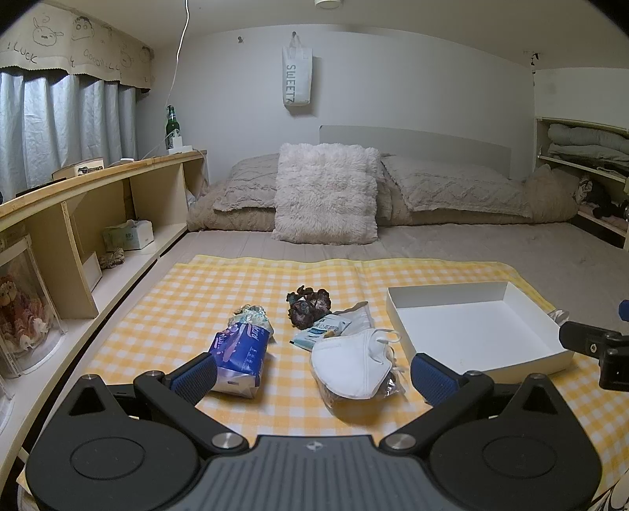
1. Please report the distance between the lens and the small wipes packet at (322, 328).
That's 532 mm.
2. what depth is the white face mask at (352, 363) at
It's 384 mm away.
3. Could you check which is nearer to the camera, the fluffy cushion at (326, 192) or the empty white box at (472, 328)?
the empty white box
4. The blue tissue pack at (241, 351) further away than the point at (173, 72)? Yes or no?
no
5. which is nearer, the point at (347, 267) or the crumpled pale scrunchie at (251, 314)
Looks like the crumpled pale scrunchie at (251, 314).
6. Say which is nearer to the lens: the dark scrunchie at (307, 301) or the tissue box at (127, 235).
The dark scrunchie, I think.
